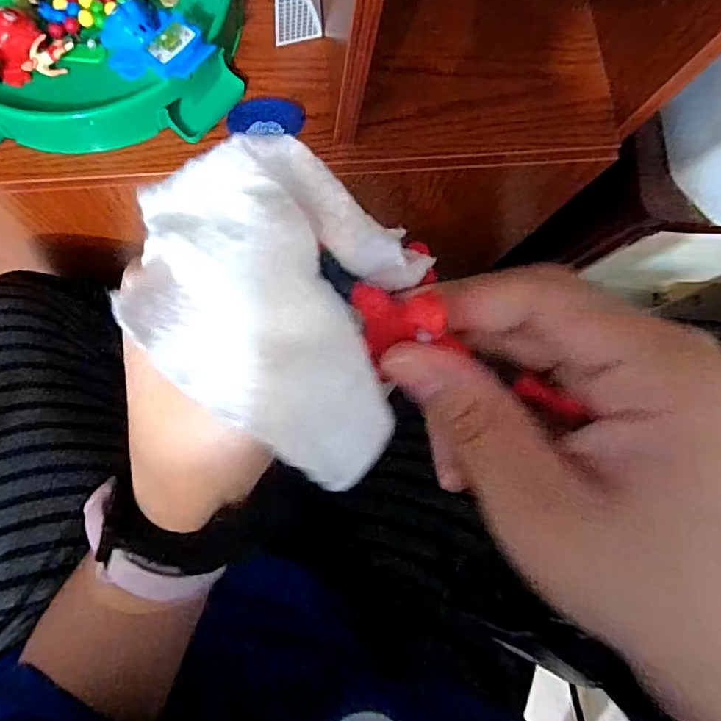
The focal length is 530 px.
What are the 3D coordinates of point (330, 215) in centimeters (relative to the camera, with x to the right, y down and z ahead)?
(-0.9, -4.0, 14.0)

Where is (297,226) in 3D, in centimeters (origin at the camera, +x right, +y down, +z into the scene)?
(-1.7, -3.4, 12.9)

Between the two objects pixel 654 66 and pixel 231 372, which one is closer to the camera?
pixel 231 372

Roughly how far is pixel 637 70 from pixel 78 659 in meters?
0.591

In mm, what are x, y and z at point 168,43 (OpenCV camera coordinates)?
(-161, -265, 395)

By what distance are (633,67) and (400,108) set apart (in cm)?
20.5

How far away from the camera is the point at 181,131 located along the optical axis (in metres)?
0.451

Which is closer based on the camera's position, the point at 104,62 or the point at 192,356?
the point at 192,356

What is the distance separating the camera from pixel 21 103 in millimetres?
417

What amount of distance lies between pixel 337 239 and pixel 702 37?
425 millimetres

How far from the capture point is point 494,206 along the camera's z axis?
0.733 meters

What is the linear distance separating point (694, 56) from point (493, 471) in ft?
1.441

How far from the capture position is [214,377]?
0.391 ft

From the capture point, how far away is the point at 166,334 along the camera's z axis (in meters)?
0.120

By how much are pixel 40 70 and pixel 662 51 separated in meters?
0.531

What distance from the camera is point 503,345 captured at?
0.152 m

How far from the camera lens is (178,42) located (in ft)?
1.301

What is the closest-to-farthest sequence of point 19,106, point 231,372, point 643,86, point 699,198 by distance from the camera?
point 231,372 → point 19,106 → point 643,86 → point 699,198

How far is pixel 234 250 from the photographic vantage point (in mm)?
121

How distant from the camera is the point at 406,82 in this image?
51.9 centimetres

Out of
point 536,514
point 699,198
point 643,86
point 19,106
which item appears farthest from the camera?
point 699,198

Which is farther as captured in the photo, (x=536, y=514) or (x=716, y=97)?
(x=716, y=97)

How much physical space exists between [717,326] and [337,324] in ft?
3.835
